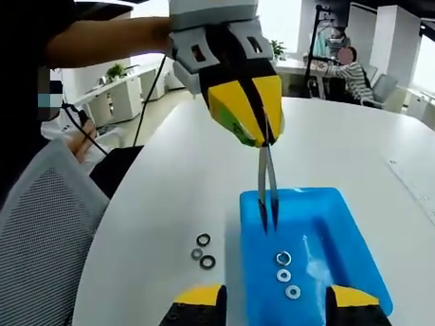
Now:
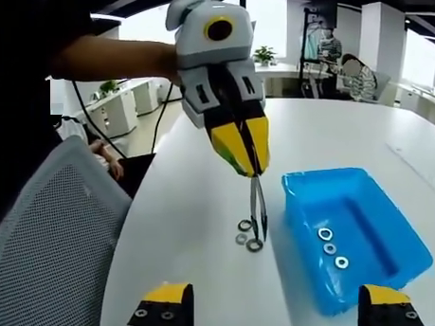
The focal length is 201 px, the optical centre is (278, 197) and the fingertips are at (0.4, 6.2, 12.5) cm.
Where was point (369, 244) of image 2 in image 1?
[330, 273]
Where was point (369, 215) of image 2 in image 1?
[336, 240]
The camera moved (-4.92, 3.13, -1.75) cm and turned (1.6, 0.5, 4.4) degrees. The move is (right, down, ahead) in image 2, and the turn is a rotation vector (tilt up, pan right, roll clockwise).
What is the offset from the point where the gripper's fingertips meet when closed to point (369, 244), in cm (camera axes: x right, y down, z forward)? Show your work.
Match in image 1: (330, 273)
Lens distortion: too large to triangulate
Depth by eye ≈ 23.1 cm
Right of the camera ≈ 11.5 cm
Down from the camera ≈ 5.9 cm
Offset = (right, down, depth) − fingertips = (11.5, 5.9, 23.1) − (0.4, 6.2, 12.5) = (11.1, -0.3, 10.6) cm
If I closed now, would that point be between the fingertips? no
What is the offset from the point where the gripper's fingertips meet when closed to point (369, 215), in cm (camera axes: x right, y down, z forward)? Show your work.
Match in image 1: (336, 240)
Lens distortion: too large to triangulate
Depth by eye ≈ 25.4 cm
Right of the camera ≈ 12.4 cm
Down from the camera ≈ 2.4 cm
Offset = (right, down, depth) − fingertips = (12.4, 2.4, 25.4) − (0.4, 6.2, 12.5) = (12.0, -3.8, 12.9) cm
If I closed now, would that point be between the fingertips? no
